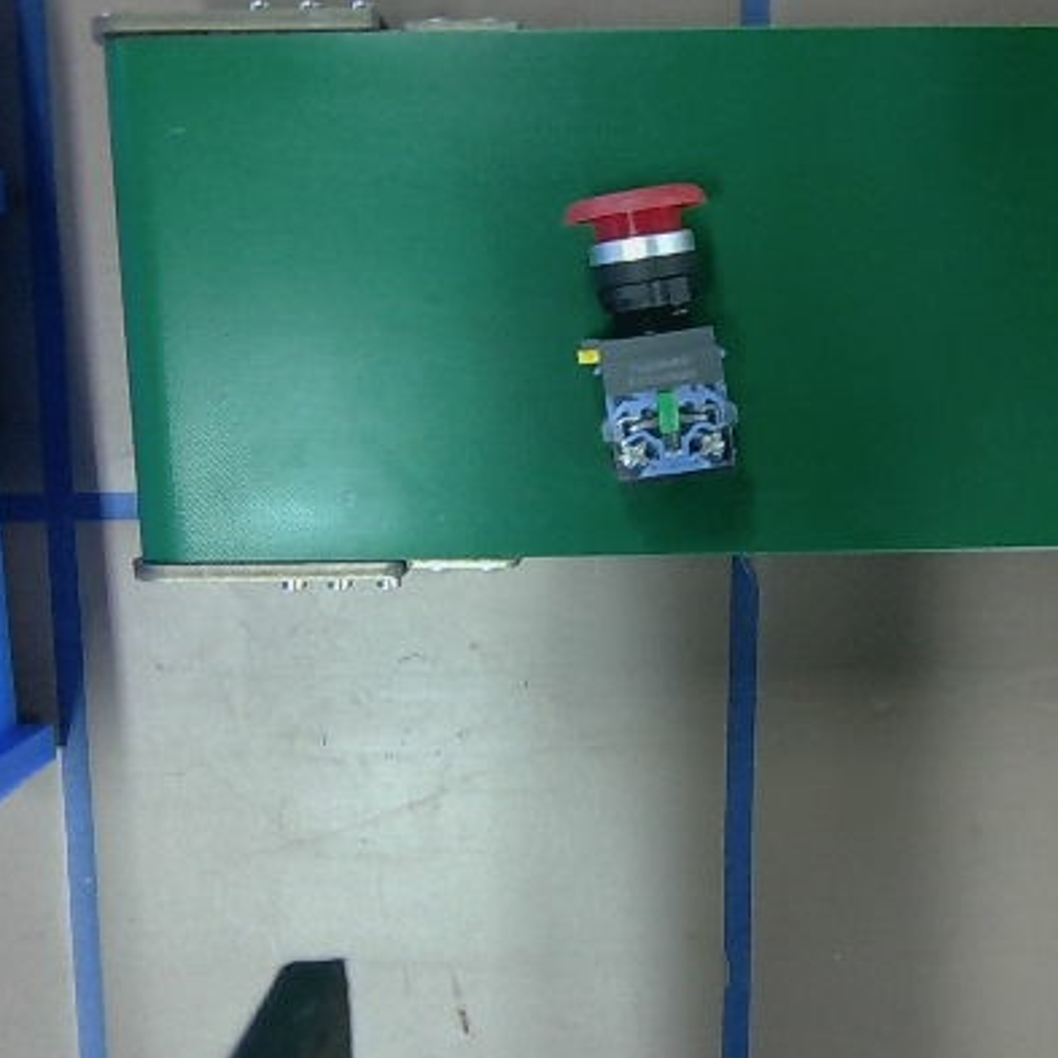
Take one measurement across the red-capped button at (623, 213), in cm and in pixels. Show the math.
Real span ≈ 3.8 cm
Endpoints: (566, 222), (700, 203)
Apparent span = sqrt((700 - 566)^2 + (222 - 203)^2) = 135 px
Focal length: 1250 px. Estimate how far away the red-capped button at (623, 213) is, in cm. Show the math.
Depth = focal length * real span / apparent span = 1250 * 3.8 / 135 = 35.2 cm
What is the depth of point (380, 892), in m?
0.459
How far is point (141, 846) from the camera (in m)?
0.454
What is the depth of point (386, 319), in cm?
36.2
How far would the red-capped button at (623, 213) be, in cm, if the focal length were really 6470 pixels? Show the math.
Depth = focal length * real span / apparent span = 6470 * 3.8 / 135 = 182.1 cm
